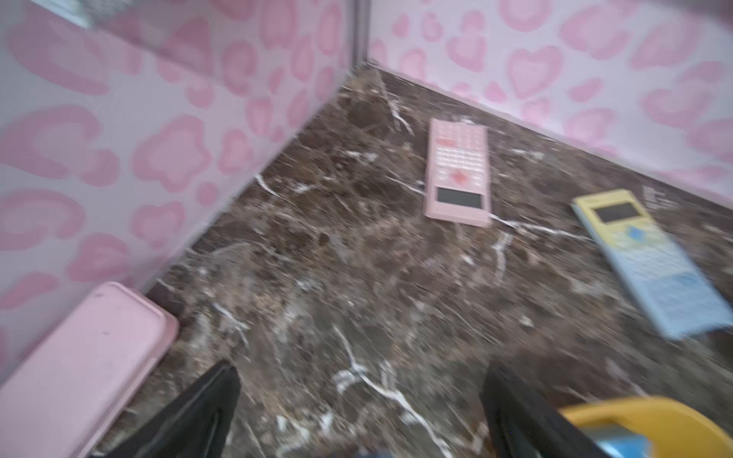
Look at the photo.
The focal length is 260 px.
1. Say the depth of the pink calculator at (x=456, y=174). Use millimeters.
354 mm
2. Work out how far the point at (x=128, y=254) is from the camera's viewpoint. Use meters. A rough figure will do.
0.29 m
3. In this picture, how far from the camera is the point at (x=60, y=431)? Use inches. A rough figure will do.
8 in
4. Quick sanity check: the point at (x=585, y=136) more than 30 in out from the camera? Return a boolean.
false
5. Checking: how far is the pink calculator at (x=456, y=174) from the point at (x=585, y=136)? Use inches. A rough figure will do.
9 in
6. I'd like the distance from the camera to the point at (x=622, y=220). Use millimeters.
321 mm
